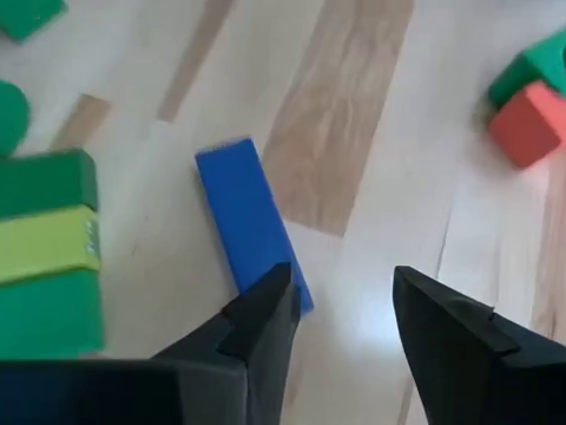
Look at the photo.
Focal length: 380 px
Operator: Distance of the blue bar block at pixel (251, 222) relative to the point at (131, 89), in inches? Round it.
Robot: 4
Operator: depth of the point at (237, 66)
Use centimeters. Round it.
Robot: 19
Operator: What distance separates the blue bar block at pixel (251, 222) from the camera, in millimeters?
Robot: 151
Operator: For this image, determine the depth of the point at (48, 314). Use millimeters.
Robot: 138
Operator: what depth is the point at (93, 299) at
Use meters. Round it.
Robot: 0.14
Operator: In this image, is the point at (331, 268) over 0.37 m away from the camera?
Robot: No.
